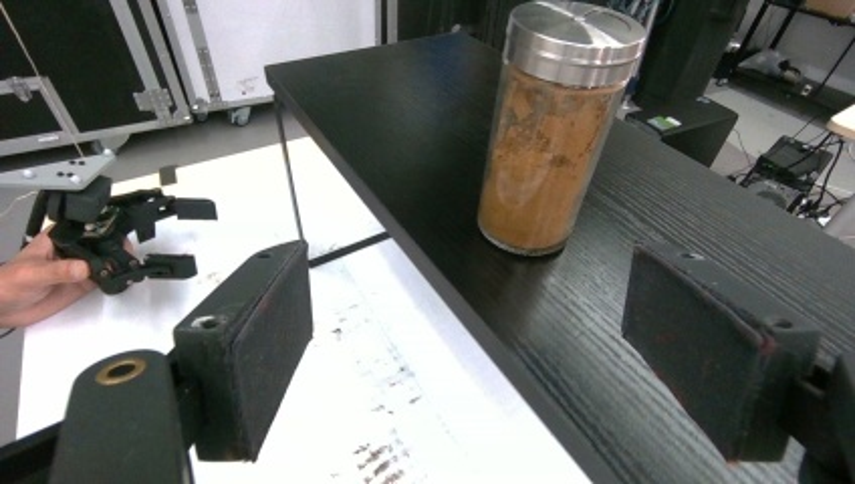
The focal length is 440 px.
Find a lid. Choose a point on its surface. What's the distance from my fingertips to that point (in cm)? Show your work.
Where the fingertips would meet: pixel (461, 266), depth ≈ 11.2 cm
Lid: pixel (573, 45), depth ≈ 14.3 cm
Forward = object depth − fingertip depth = 14.3 − 11.2 = 3.1 cm
Right of the fingertips ≈ 3.9 cm
Down from the fingertips ≈ -7.1 cm
Total distance = √(forward² + right² + down²) = √(3.1² + 3.9² + (-7.1)²) = 8.7 cm
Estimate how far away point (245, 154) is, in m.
0.65
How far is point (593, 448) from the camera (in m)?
0.14
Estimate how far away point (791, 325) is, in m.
0.06
